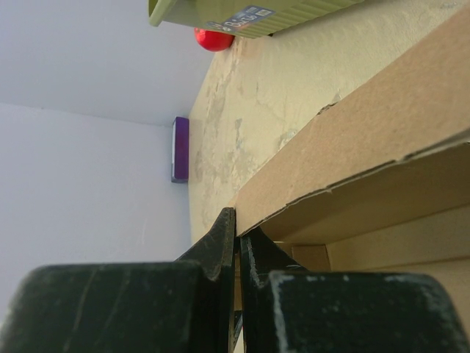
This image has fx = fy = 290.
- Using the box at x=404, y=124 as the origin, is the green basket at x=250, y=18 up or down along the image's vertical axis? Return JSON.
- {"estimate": "up"}
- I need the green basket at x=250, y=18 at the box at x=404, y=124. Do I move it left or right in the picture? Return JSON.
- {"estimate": "right"}
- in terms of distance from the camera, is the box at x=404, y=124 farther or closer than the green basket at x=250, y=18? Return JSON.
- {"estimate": "closer"}
